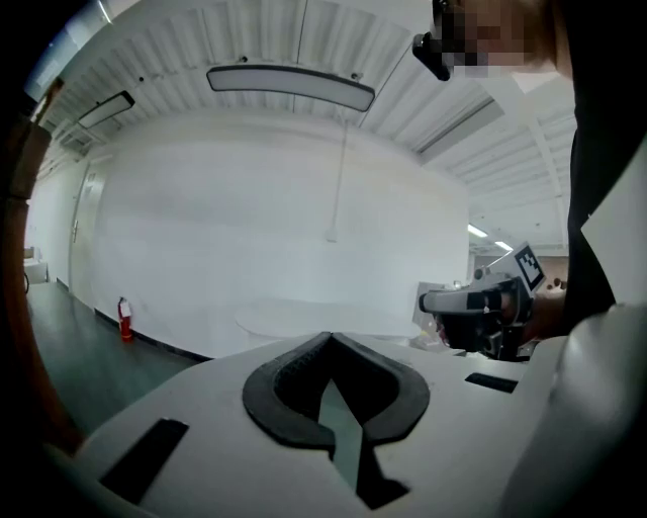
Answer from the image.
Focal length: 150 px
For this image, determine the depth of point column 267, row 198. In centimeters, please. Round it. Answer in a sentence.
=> The distance from the camera to point column 267, row 198 is 118 cm.
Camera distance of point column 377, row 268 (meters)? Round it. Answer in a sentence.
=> Point column 377, row 268 has a depth from the camera of 1.37 m.
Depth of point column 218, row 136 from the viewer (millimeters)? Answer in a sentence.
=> The camera sees point column 218, row 136 at a depth of 1075 mm.
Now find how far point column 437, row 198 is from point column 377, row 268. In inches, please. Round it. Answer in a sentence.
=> In the real scene, point column 377, row 268 and point column 437, row 198 are separated by 47 in, point to point.
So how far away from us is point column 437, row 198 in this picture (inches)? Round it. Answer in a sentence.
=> Seen from the camera, point column 437, row 198 lies at a depth of 60 in.
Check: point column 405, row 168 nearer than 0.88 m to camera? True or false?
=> false
